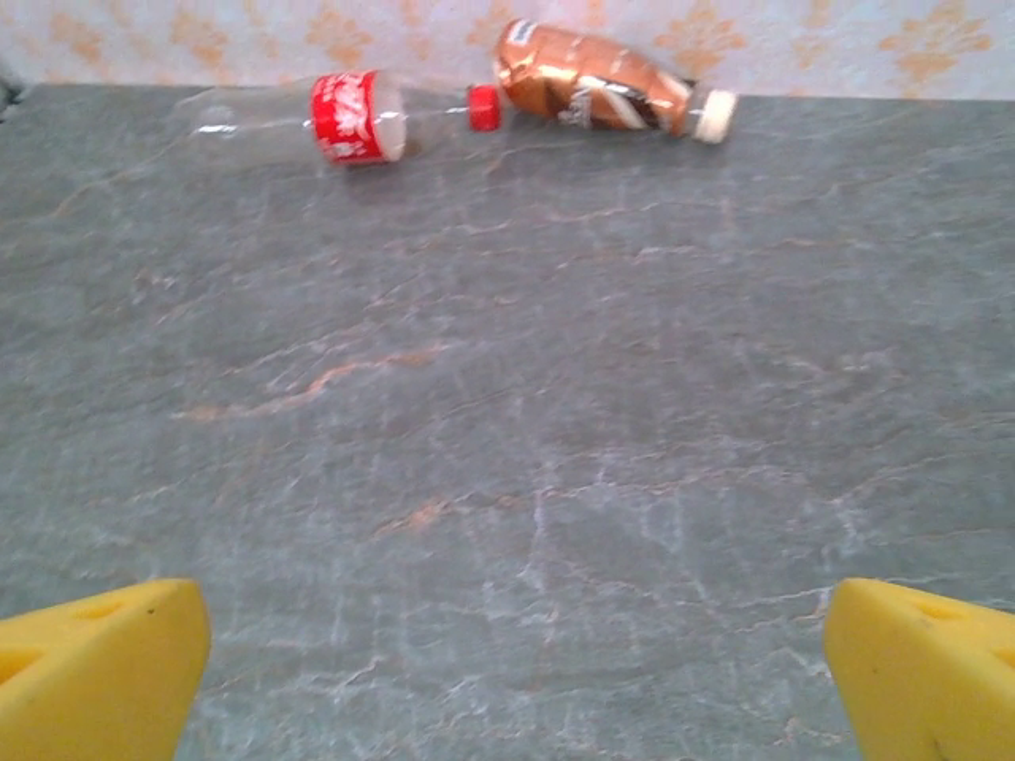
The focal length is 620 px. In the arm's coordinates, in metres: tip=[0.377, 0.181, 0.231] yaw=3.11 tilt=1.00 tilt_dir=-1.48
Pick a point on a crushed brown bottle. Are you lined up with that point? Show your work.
Crushed brown bottle: pixel (603, 81)
Going straight down, the gripper lands at: (605, 698)
Gap right in the picture ≈ 0.029 m
Gap up in the picture ≈ 0.356 m
Picture right, in the arm's axes = (cos(yaw), sin(yaw)) = (cos(3.11), sin(3.11)) = (-1.000, 0.032)
Picture up, in the arm's axes = (-sin(yaw), cos(yaw)) = (-0.032, -1.000)
Move = gap right × picture right + gap up × picture up = 0.029 × (-1.000, 0.032) + 0.356 × (-0.032, -1.000) = (-0.040, -0.355) m
New position = tip + move = (0.377, 0.181) + (-0.040, -0.355) = (0.337, -0.174) m
Distance to move = √((-0.040)² + (-0.355)²) = 0.357 m
Lined up (within 0.02 m)? 0.357 ≥ 0.02, so no
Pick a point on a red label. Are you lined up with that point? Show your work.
Red label: pixel (341, 119)
Going straight down, the gripper lands at: (605, 698)
Gap right in the picture ≈ -0.150 m
Gap up in the picture ≈ 0.350 m
Picture right, in the arm's axes = (cos(yaw), sin(yaw)) = (cos(3.11), sin(3.11)) = (-1.000, 0.032)
Picture up, in the arm's axes = (-sin(yaw), cos(yaw)) = (-0.032, -1.000)
Move = gap right × picture right + gap up × picture up = -0.150 × (-1.000, 0.032) + 0.350 × (-0.032, -1.000) = (0.139, -0.355) m
New position = tip + move = (0.377, 0.181) + (0.139, -0.355) = (0.516, -0.174) m
Distance to move = √(0.139² + (-0.355)²) = 0.381 m
Lined up (within 0.02 m)? 0.381 ≥ 0.02, so no
